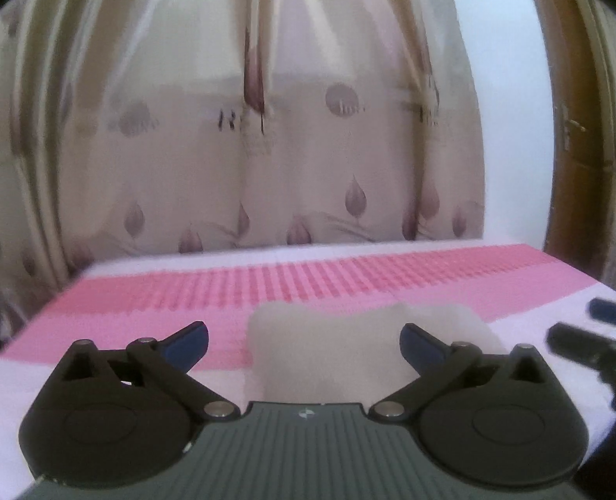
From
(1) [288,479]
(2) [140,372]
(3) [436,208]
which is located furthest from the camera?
(3) [436,208]

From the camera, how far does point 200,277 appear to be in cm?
50.6

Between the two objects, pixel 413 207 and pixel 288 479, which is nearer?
pixel 288 479

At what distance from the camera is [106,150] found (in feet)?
1.583

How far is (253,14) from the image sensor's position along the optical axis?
0.411m

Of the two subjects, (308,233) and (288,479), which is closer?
(288,479)

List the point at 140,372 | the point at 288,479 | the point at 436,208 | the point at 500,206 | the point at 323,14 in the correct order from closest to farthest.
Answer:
1. the point at 288,479
2. the point at 140,372
3. the point at 323,14
4. the point at 436,208
5. the point at 500,206

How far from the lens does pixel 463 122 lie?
0.622 m

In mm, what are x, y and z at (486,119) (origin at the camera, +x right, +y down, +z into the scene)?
(511, -375, 653)

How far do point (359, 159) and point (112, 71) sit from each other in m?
0.594

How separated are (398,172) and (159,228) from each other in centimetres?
56.7

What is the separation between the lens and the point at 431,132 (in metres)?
0.581

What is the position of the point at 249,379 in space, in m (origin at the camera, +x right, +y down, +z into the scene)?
(-0.058, 0.130, 0.266)

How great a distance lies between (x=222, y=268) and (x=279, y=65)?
0.437m

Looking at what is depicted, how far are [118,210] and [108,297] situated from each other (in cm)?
22.9

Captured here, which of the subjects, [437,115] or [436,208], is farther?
[436,208]

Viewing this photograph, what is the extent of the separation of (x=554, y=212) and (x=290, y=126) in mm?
1043

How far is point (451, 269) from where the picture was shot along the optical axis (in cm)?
53.9

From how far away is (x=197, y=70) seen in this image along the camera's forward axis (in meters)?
0.487

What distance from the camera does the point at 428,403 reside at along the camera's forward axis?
0.203ft

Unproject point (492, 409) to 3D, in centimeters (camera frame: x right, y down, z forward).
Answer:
(4.4, 3.8, 5.1)

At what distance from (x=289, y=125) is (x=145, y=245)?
16.41 inches

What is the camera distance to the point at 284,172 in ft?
1.964
